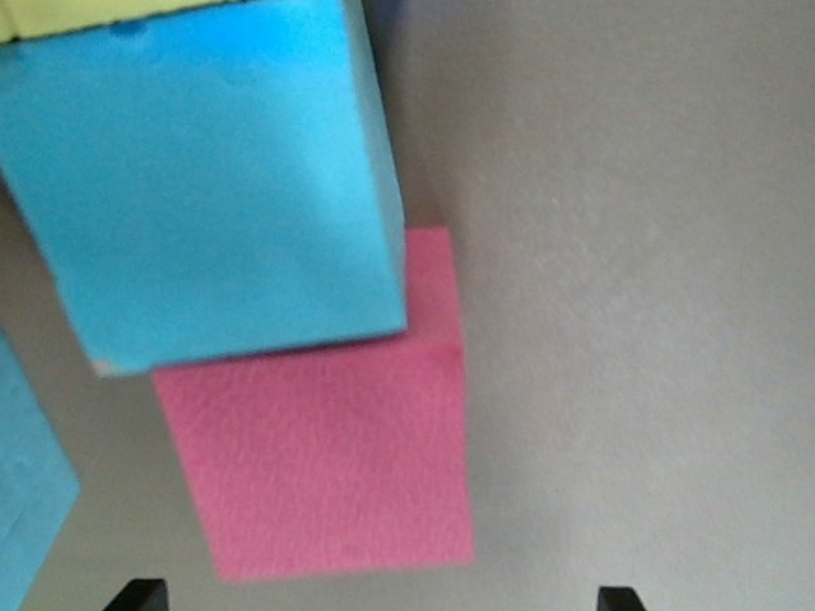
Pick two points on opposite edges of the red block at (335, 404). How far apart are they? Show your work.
True size ≈ 5.7 cm
Edges: (169, 420), (465, 393)
Apparent size = √((465 − 169)² + (420 − 393)²) = 297 px
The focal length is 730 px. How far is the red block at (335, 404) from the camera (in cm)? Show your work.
Distance = focal length × true size ÷ apparent size = 730 × 5.7 ÷ 297 = 14.0 cm
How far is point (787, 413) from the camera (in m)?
0.219
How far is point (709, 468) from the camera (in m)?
0.229
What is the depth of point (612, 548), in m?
0.246
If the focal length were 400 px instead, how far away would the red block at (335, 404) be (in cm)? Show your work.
Distance = focal length × true size ÷ apparent size = 400 × 5.7 ÷ 297 = 7.7 cm
